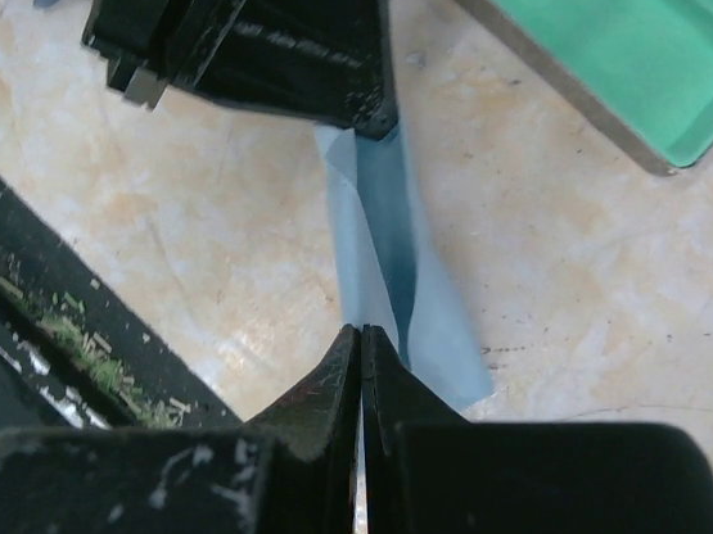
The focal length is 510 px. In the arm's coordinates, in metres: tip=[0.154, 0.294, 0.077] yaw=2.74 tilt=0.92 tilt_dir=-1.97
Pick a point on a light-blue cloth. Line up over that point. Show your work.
Light-blue cloth: at (396, 286)
Going straight down, the gripper lands at: (367, 320)
Offset right in the picture: about 0.012 m
Offset up in the picture: about 0.015 m
Picture right, in the arm's axes = (cos(yaw), sin(yaw)) = (cos(2.74), sin(2.74)) = (-0.920, 0.391)
Picture up, in the arm's axes = (-sin(yaw), cos(yaw)) = (-0.391, -0.920)
Move = offset right * picture right + offset up * picture up = 0.012 * (-0.920, 0.391) + 0.015 * (-0.391, -0.920) = (-0.017, -0.009) m
Goal = tip + move = (0.154, 0.294) + (-0.017, -0.009) = (0.137, 0.285) m
Length of the move = sqrt((-0.017)^2 + (-0.009)^2) = 0.019 m
Already lined up (within 0.02 m)? 0.019 < 0.02, so yes
